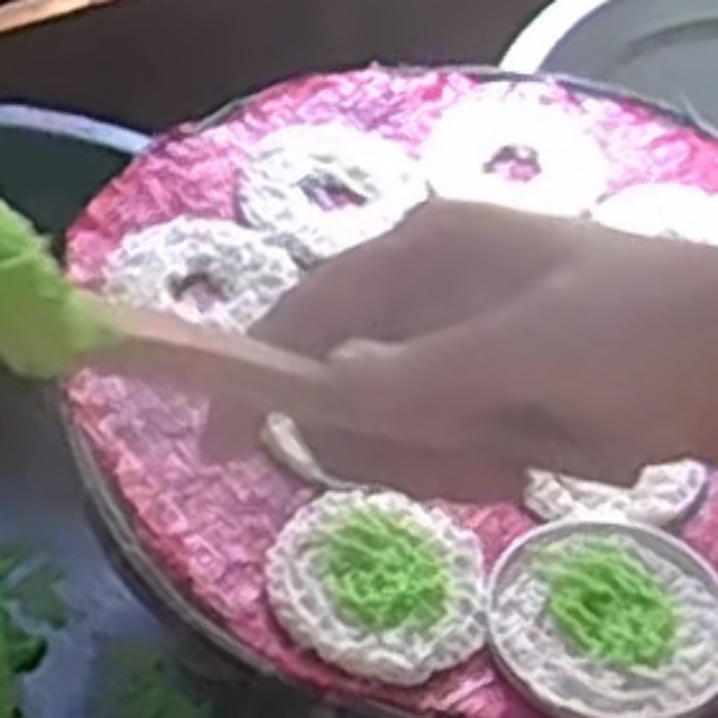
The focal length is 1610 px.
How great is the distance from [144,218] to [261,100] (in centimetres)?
9.2

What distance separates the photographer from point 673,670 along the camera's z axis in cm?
55.5

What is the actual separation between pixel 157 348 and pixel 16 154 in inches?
17.67

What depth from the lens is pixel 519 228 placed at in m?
0.363

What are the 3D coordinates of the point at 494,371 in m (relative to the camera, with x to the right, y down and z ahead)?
(0.029, 0.003, 0.349)

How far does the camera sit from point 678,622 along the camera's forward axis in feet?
1.874

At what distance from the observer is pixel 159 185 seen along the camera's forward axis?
2.270ft

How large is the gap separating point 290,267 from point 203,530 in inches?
5.27

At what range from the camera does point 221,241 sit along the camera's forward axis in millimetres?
669

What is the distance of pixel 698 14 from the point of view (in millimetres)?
912

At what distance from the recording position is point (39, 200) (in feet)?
2.439

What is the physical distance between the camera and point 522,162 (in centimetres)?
73.2

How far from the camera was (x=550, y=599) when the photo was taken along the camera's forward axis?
1.871ft

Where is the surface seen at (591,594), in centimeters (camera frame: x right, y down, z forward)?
(8.2, 8.3, 57.2)

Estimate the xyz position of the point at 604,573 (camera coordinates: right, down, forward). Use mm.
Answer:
(87, 77, 578)
